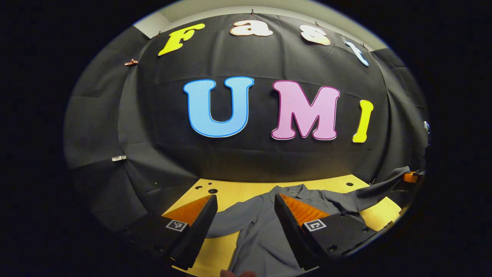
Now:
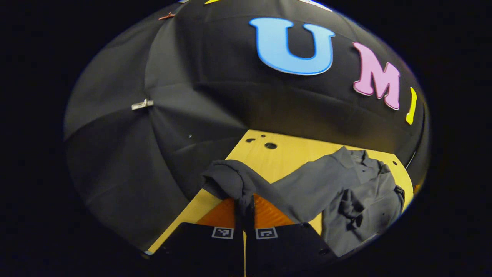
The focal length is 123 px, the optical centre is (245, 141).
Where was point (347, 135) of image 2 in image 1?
[282, 175]
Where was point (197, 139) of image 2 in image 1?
[162, 185]
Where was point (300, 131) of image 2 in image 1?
[237, 177]
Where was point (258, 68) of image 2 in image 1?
[192, 133]
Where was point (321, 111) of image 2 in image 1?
[249, 161]
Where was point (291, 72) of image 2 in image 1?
[214, 136]
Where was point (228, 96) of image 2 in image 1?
[177, 154]
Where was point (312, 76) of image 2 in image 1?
[231, 137]
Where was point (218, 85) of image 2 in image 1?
[169, 146]
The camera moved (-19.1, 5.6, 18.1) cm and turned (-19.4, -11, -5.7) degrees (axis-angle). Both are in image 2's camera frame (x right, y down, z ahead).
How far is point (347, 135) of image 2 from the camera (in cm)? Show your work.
In image 1: (282, 175)
Lens distortion: too large to triangulate
Depth ≈ 44.9 cm
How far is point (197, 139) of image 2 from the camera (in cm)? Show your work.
In image 1: (162, 185)
Lens distortion: too large to triangulate
Depth ≈ 59.4 cm
